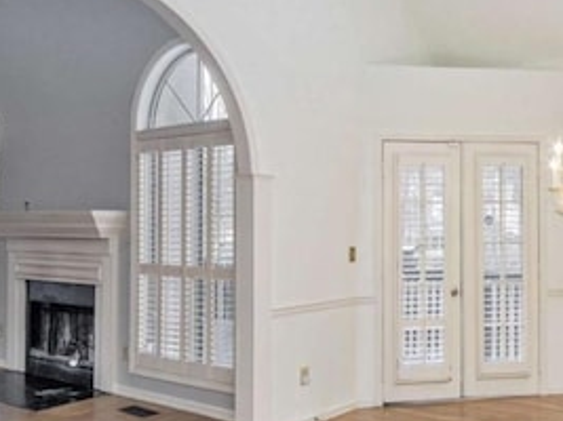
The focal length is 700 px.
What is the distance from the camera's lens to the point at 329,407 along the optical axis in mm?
5317

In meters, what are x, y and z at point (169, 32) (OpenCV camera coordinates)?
(-0.88, -1.48, 6.17)

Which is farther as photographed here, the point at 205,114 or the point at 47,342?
the point at 47,342

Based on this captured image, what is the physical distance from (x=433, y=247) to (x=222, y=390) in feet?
6.57

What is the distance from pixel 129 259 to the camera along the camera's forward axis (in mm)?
6469

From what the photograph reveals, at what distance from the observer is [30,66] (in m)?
7.60

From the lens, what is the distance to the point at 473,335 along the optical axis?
560cm

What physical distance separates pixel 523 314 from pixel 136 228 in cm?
339

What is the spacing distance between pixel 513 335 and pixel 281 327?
6.72ft

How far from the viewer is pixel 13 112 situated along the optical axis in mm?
7835

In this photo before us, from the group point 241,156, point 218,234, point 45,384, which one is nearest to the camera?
point 241,156

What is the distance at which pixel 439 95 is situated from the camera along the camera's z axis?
5.64 metres

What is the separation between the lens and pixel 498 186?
5608 mm

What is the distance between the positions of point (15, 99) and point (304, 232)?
404 centimetres

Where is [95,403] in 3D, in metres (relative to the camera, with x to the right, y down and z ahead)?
(-1.48, 1.61, 6.20)

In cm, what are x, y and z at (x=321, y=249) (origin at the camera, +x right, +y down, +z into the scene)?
(32, 30, 529)

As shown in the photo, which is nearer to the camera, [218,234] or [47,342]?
[218,234]

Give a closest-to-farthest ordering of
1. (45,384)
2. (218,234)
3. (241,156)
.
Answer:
(241,156)
(218,234)
(45,384)

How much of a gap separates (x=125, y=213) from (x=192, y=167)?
907mm

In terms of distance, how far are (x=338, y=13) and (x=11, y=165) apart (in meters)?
4.08

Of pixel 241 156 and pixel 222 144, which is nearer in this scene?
pixel 241 156

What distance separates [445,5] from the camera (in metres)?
5.90

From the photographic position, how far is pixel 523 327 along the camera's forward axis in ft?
18.3
